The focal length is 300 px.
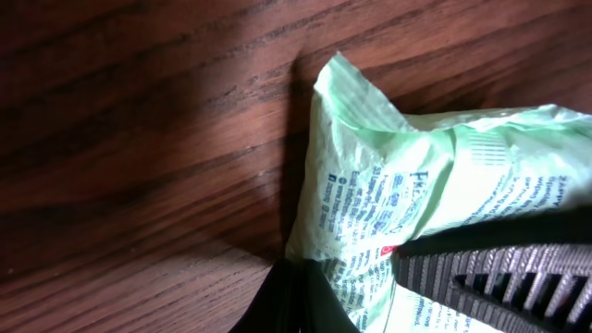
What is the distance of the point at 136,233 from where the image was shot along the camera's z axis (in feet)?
0.23

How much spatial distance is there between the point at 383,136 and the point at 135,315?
8.4 centimetres

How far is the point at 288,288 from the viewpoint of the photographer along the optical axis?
0.07m

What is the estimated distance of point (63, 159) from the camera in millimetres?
58

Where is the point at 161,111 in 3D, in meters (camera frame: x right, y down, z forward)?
(-0.027, -0.011, 0.061)

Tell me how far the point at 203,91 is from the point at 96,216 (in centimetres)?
3.7

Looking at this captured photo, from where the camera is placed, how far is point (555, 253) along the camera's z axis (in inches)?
3.46

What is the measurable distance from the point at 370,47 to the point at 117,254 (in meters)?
0.08

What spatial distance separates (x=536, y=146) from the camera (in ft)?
0.29

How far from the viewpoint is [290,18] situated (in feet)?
0.20

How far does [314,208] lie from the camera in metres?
0.08

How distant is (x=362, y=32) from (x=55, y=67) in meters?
0.06

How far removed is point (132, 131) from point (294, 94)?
0.04 metres

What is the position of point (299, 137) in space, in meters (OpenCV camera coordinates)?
(0.001, -0.008, 0.077)

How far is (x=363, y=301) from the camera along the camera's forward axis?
0.10 metres

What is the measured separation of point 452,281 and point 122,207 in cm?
9.4

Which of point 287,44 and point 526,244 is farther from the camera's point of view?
point 526,244

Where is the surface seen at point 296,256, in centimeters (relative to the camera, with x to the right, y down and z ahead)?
(0.0, 2.7, 9.2)

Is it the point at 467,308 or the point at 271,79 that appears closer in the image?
the point at 271,79

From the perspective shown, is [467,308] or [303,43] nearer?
[303,43]

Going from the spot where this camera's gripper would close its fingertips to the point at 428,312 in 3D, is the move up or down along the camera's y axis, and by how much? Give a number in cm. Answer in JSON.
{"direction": "down", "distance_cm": 2.0}

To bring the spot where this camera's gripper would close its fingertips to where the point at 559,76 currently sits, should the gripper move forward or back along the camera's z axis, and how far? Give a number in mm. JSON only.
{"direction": "forward", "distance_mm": 17}

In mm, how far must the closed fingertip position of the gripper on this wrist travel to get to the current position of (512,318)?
73

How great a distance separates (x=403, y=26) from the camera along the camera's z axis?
7.4 cm

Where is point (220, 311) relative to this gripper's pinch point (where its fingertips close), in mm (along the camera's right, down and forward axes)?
(-24, 13, 2)
